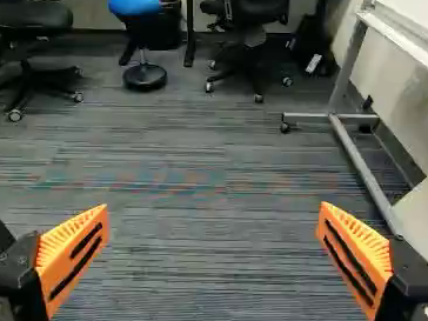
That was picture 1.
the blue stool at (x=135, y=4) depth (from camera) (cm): 162
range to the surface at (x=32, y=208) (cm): 123
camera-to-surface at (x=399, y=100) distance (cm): 150
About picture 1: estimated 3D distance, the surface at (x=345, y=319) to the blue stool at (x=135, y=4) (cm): 184
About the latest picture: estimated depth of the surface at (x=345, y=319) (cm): 95
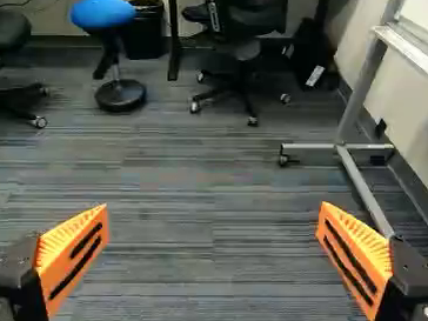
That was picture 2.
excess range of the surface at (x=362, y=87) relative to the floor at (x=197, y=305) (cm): 20
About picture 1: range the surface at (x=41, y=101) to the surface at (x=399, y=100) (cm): 221
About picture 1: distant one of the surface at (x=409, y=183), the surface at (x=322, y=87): surface at (x=322, y=87)
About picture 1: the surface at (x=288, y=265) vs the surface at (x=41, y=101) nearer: surface at (x=288, y=265)
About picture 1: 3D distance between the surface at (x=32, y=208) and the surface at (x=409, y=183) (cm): 178
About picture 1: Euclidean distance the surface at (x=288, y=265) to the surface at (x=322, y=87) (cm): 152
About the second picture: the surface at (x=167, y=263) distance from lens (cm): 104
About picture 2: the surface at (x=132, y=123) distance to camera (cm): 166
